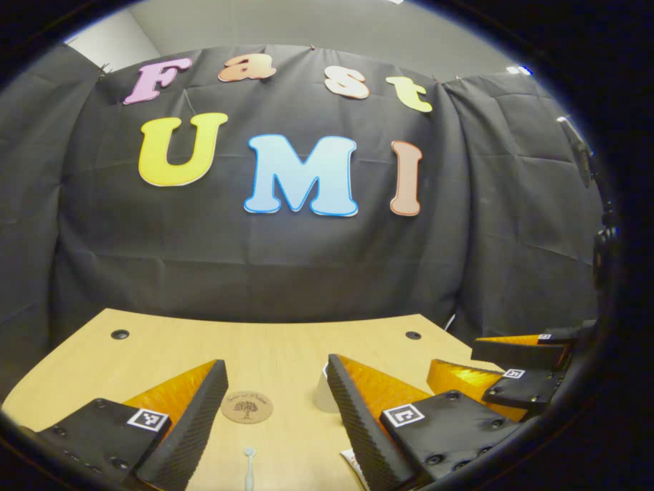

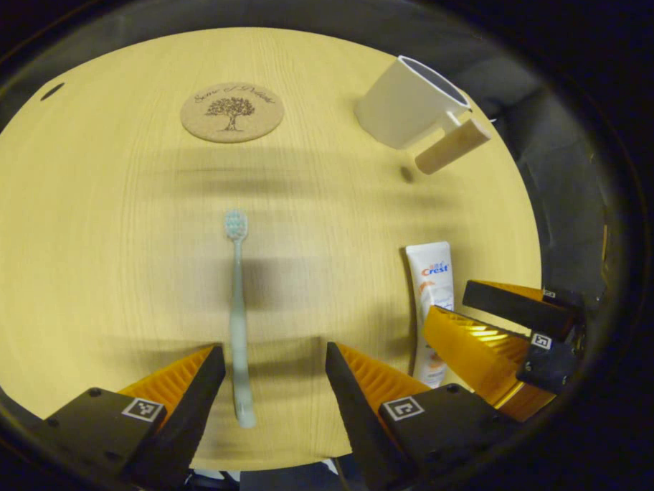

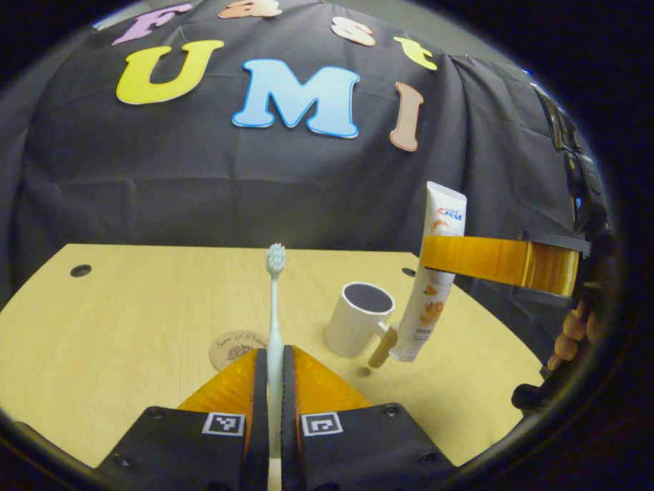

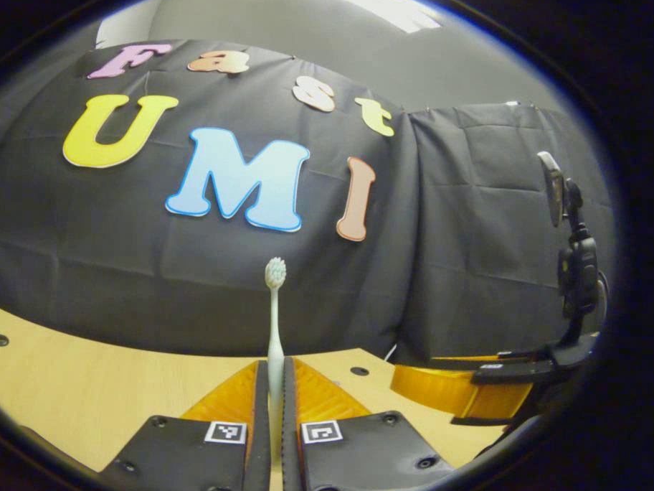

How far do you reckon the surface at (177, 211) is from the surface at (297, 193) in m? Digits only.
0.386
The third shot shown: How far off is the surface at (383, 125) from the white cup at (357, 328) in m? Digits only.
0.783
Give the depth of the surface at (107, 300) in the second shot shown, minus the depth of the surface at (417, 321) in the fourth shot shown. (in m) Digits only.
-0.805
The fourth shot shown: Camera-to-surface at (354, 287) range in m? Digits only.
0.872
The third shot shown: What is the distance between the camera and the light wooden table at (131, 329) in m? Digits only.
0.216
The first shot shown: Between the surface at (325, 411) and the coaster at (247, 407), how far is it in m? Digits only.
0.111
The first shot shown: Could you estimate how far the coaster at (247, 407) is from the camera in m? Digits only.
0.225
